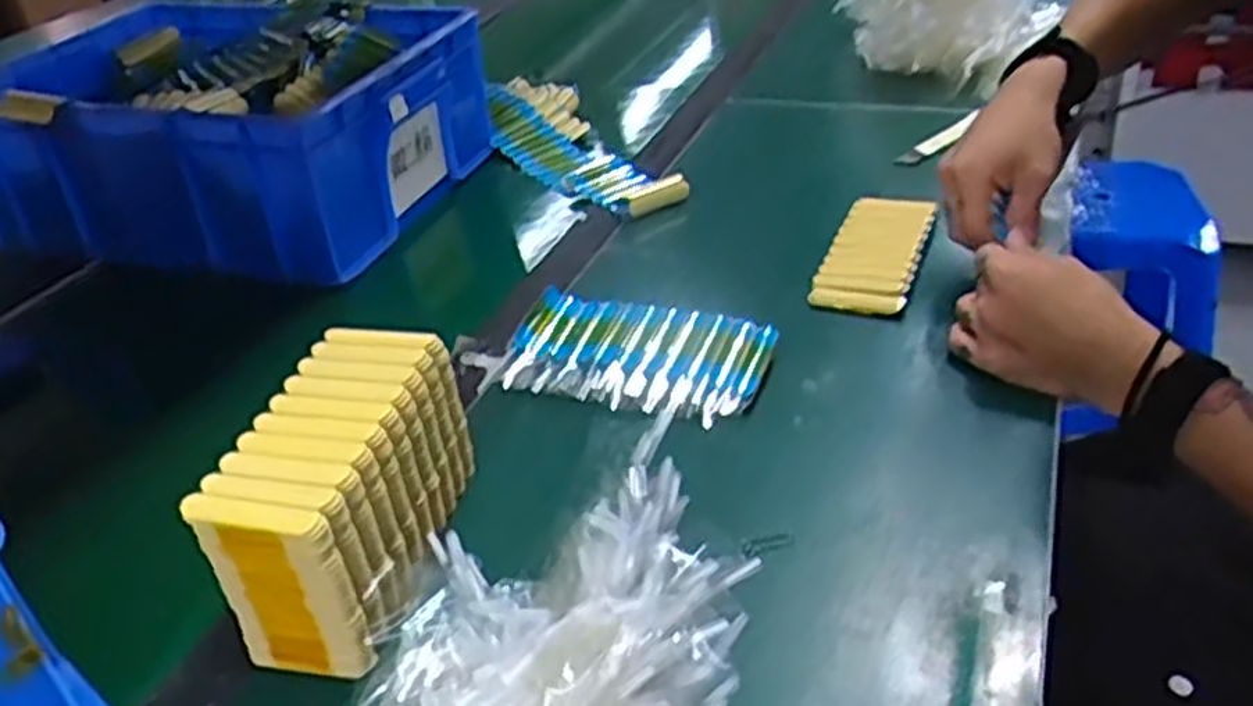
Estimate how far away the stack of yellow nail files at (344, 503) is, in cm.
50.5
